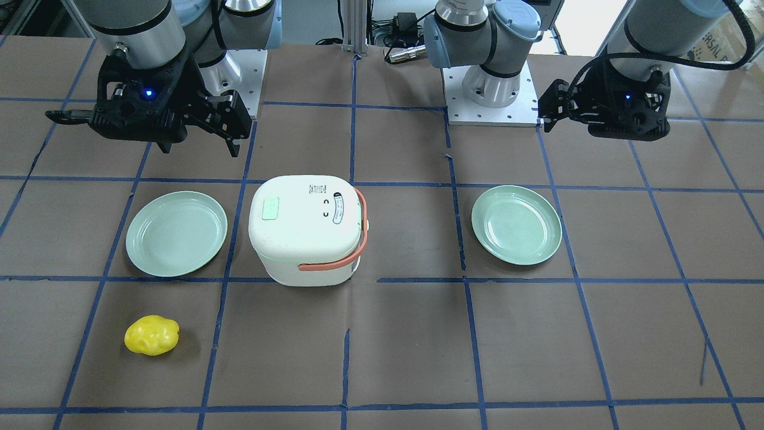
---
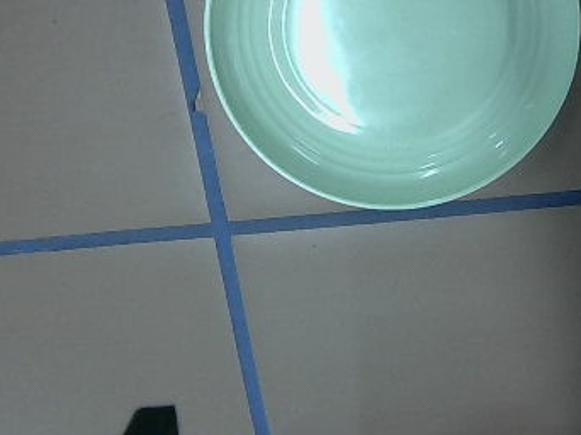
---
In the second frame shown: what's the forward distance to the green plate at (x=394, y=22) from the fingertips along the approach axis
0.288 m

